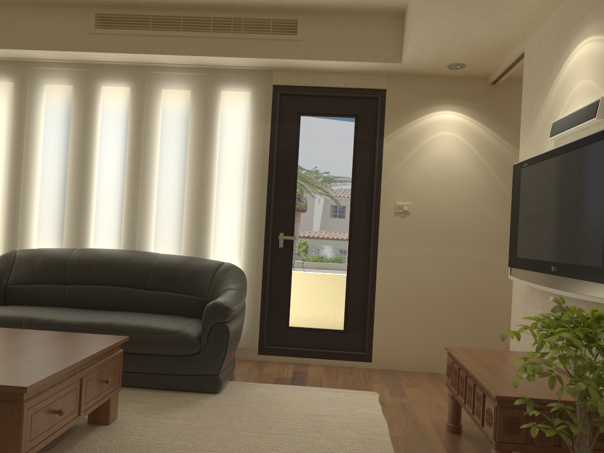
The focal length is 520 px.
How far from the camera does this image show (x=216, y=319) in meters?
3.63

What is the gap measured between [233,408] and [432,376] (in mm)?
1877

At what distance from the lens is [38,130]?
479 cm

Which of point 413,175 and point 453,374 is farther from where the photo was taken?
point 413,175

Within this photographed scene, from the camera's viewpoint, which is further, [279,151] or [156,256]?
[279,151]

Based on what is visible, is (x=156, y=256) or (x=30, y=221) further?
(x=30, y=221)

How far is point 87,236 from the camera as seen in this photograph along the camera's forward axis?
4.74 meters

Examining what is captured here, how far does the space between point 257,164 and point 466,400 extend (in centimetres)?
271

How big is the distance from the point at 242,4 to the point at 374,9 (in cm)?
108

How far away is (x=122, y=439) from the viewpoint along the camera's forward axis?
2.79 metres

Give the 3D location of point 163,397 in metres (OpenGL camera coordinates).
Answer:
(-0.93, -1.14, -3.51)

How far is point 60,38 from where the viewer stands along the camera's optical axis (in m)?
4.50

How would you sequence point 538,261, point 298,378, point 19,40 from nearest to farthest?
point 538,261 < point 298,378 < point 19,40

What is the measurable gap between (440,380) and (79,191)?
3.56m

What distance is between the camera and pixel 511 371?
272cm

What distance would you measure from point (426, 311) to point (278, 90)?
2.35 metres

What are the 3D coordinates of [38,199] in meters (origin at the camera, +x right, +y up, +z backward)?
(-2.40, 0.25, -4.78)

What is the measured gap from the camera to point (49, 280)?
4.32m

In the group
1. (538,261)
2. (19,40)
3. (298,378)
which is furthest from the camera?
(19,40)

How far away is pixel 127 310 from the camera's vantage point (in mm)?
4252

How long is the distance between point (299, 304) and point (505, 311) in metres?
1.80

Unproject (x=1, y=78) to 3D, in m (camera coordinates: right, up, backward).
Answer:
(-2.77, 1.37, -4.82)

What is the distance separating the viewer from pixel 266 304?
15.3 feet
